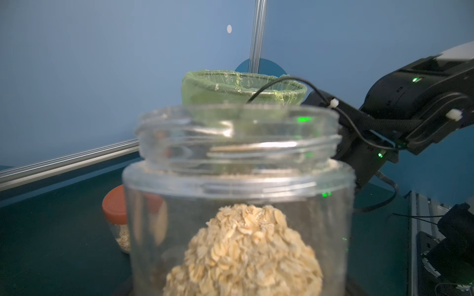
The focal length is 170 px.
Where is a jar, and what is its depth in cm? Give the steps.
Position in the image: (114, 209)
Edges: (112, 189), (118, 245)
Size in pixels = √((118 − 112)² + (245 − 189)²) = 56 px
Physical size ≈ 9.0 cm
Distance from the camera = focal length × physical size ÷ size in pixels = 170 × 9.0 ÷ 56 = 27.3 cm
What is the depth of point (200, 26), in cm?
54.1
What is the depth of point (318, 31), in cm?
58.2
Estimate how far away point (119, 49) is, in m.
0.416
